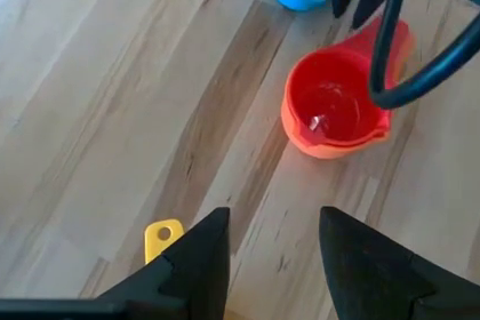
Q1. Could you work out how far sideways the hand has to go to line up with the orange cup at (336, 122)?
A1. 68 millimetres right.

Q2. Along the tool's pointing axis, how far past the tip is the orange cup at (336, 122)?
A2. 219 millimetres.

